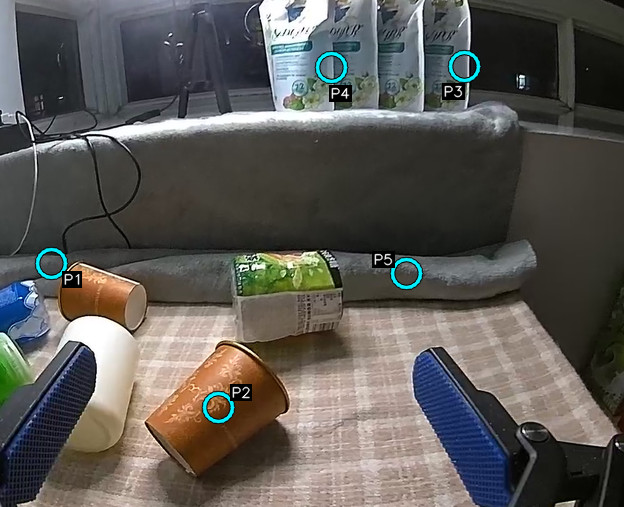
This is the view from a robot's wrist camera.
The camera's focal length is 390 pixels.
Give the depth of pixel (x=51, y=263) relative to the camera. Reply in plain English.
42cm, roughly.
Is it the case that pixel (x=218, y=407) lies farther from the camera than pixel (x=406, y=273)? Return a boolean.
false
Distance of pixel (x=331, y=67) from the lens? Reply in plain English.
That's 47cm.
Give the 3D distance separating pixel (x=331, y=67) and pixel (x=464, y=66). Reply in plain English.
That's roughly 19cm.
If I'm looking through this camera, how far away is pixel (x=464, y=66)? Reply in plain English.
47cm, roughly.
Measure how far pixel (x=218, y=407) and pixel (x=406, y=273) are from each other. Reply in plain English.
I'd say 25cm.
